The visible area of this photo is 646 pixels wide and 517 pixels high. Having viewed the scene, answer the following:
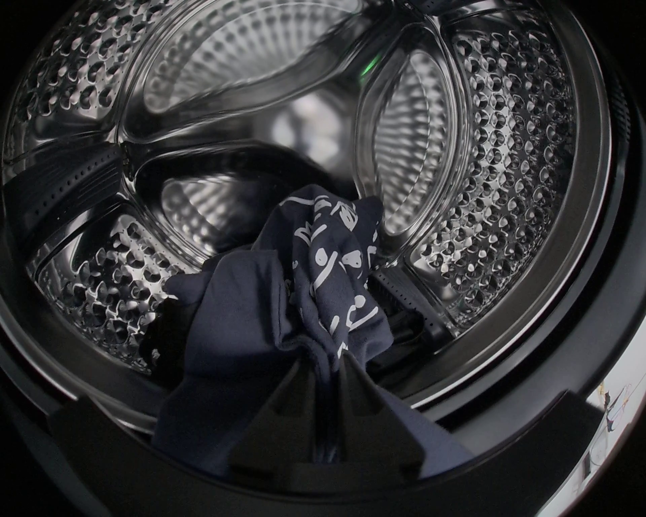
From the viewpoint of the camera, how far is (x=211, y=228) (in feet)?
0.732

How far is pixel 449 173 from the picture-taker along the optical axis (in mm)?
215

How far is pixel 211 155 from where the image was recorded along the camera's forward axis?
15.5cm

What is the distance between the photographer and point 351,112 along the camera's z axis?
0.472 ft

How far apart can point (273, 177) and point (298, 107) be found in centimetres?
8.1

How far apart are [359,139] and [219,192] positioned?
0.175 metres

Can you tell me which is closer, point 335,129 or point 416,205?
point 335,129

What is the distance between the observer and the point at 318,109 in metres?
0.139

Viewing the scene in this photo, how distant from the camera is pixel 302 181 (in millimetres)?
191

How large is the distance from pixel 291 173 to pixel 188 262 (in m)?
0.200

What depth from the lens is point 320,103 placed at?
0.443ft

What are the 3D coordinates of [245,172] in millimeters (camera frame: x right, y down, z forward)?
(-88, -98, 178)

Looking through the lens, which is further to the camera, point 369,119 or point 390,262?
point 390,262

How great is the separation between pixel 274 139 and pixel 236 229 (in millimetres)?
133

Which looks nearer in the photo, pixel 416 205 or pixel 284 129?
pixel 284 129

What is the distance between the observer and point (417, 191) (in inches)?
9.80

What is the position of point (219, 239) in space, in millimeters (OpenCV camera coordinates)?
(-155, -27, 238)
